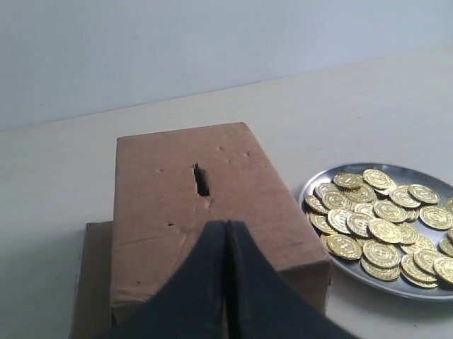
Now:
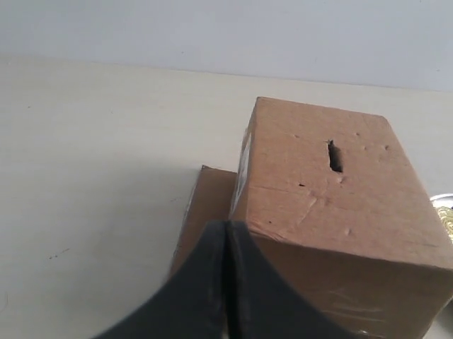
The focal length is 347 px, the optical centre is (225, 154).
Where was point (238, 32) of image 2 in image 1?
[95, 69]
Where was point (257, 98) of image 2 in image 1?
[118, 140]
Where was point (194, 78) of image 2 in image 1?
[63, 126]
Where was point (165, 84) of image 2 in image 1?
[31, 143]
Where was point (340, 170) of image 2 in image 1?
[208, 193]
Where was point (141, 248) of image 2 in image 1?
out of view
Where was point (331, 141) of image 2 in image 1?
[196, 164]
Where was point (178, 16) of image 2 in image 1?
[22, 69]
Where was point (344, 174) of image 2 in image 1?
[211, 196]
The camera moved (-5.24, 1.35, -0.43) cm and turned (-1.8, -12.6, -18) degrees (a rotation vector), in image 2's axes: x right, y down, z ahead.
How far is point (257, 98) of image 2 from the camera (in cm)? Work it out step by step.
Same point in image 1: (118, 140)
Lens distortion: small
With the camera's turn undone = (118, 140) rotated by (1.8, 12.6, 18) degrees = (207, 110)
Shift in x = 207 − 257 = -50 px
Pixels from centre = 207 − 225 = -18 px
Depth = (focal length × move right − pixels from centre × move ahead) ÷ shift = (347 × (-5.24) − (-18) × (-0.43)) ÷ (-50) = (-1818.28 − 7.74) ÷ (-50) = -1826.02 ÷ (-50) = 36.5 cm
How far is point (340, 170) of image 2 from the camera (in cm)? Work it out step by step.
Same point in image 1: (208, 193)
Lens distortion: small
With the camera's turn undone = (208, 193) rotated by (1.8, 12.6, 18) degrees = (274, 187)
Shift in x = 274 − 340 = -66 px
Pixels from centre = 274 − 225 = 49 px
Depth = (focal length × move right − pixels from centre × move ahead) ÷ shift = (347 × (-5.24) − 49 × (-0.43)) ÷ (-66) = (-1818.28 − (-21.07)) ÷ (-66) = -1797.21 ÷ (-66) = 27.2 cm
